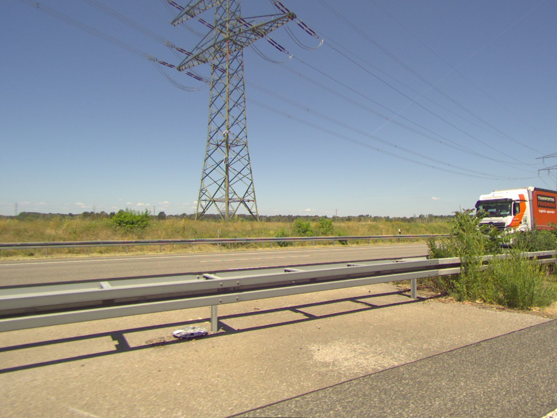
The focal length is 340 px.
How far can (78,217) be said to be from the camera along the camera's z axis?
942 inches

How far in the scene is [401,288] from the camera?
23.5 ft

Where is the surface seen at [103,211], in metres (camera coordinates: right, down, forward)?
(-13.14, 0.17, 25.58)

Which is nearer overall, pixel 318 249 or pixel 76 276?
pixel 76 276

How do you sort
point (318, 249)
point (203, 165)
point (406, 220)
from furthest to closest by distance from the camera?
point (203, 165)
point (406, 220)
point (318, 249)

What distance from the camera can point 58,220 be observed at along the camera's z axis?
76.5ft

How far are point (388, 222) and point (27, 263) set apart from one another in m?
33.4

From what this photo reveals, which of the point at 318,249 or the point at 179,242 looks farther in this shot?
the point at 179,242

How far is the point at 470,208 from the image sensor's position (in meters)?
8.28

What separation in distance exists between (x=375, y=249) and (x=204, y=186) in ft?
98.8

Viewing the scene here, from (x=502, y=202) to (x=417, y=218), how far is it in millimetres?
17330

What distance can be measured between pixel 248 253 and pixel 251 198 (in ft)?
97.8

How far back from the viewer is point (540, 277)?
6.96m

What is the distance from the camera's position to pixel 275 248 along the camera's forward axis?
2115cm

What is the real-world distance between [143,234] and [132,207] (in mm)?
3360

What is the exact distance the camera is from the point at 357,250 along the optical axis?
18646mm

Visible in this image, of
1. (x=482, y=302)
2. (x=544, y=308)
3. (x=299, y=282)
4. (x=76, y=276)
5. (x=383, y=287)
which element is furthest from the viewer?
(x=76, y=276)

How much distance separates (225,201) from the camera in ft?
163

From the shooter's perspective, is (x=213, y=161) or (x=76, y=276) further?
(x=213, y=161)

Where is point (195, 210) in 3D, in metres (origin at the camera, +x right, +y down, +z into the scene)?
(-11.08, 0.19, 45.69)

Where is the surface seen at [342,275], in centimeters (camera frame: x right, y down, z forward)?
(98, 97, 524)

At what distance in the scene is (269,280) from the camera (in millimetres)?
4471

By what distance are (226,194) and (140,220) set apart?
58.6ft
